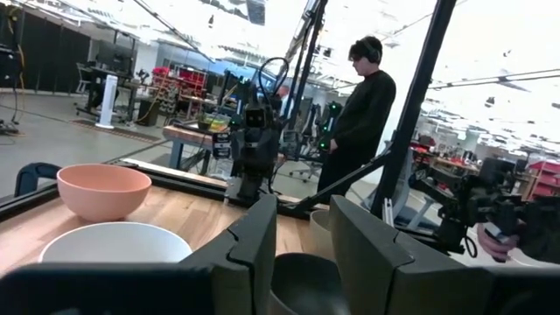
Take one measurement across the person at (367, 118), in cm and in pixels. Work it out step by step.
True span ≈ 26.1 cm
Edges: (341, 112), (385, 123)
Apparent span = √((385 - 341)² + (123 - 112)²) = 45 px
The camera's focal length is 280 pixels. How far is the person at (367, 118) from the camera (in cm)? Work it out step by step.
Depth = focal length · true span / apparent span = 280 · 26.1 / 45 = 162.4 cm
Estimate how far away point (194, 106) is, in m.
5.206
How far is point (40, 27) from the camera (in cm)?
447.3
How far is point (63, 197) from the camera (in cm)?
46.5
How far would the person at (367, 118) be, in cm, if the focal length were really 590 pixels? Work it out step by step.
Depth = focal length · true span / apparent span = 590 · 26.1 / 45 = 342.2 cm
